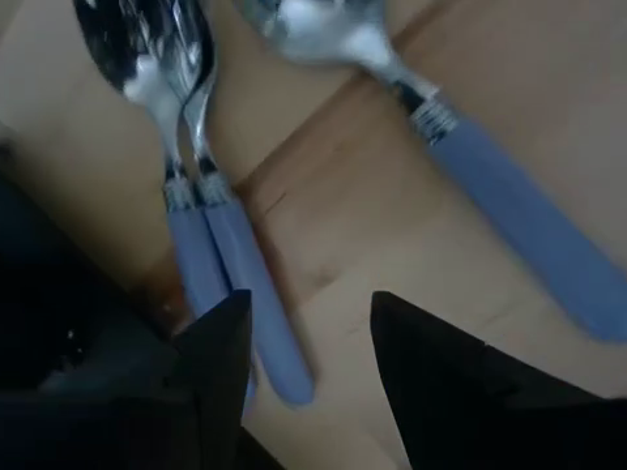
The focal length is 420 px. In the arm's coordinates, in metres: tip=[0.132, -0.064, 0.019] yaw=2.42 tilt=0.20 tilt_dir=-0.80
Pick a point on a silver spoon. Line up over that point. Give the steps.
Silver spoon: at (318, 30)
Spot straight below the gripper: (329, 261)
Error right in the picture ≈ -0.005 m
Error up in the picture ≈ 0.069 m
Picture right, in the arm's axes = (cos(yaw), sin(yaw)) = (cos(2.42), sin(2.42)) = (-0.751, 0.661)
Picture up, in the arm's axes = (-sin(yaw), cos(yaw)) = (-0.661, -0.751)
Move = error right × picture right + error up × picture up = -0.005 × (-0.751, 0.661) + 0.069 × (-0.661, -0.751) = (-0.042, -0.055) m
New position = tip + move = (0.132, -0.064) + (-0.042, -0.055) = (0.090, -0.119) m
Distance to move = √((-0.042)² + (-0.055)²) = 0.069 m
Lined up already (within 0.02 m)? 0.069 ≥ 0.02, so no
